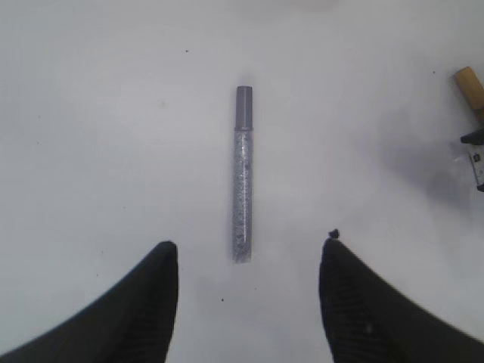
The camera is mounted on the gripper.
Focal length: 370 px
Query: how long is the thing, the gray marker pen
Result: 12.8 cm
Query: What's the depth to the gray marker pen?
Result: 27.0 cm
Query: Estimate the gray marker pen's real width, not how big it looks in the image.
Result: 1.3 cm
